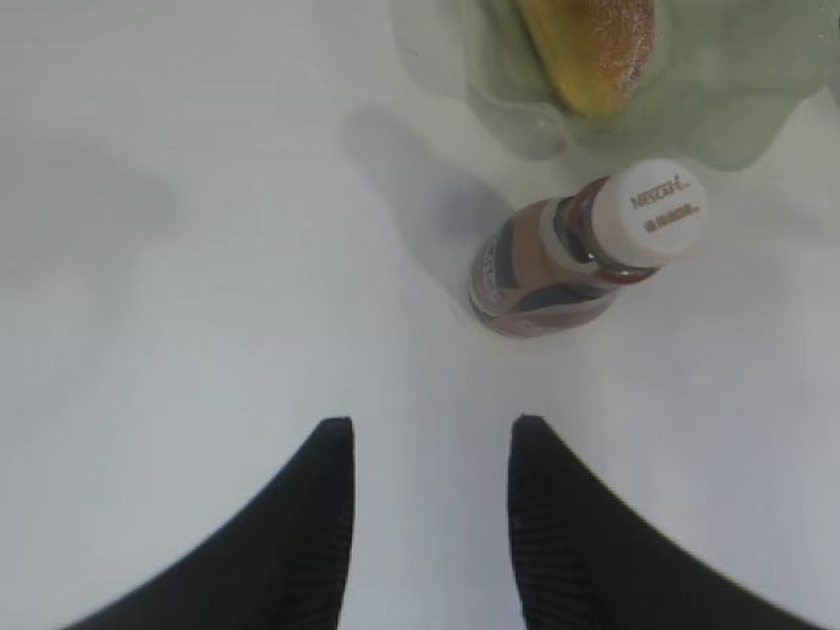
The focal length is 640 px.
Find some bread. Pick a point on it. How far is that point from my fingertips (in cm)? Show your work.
Where the fingertips would meet: pixel (432, 463), depth: about 12.0 cm
Bread: pixel (593, 45), depth: about 32.1 cm
Forward = object depth - fingertip depth = 32.1 - 12.0 = 20.1 cm
Right of the fingertips: about 8.3 cm
Down from the fingertips: about -15.4 cm
Straight-line distance = sqrt(forward^2 + right^2 + down^2) = sqrt(20.1^2 + 8.3^2 + (-15.4)^2) = 26.6 cm
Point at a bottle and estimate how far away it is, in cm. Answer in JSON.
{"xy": [553, 269], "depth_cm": 24.6}
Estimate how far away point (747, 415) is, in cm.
37.0
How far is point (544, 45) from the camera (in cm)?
33.3
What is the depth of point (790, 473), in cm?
36.8
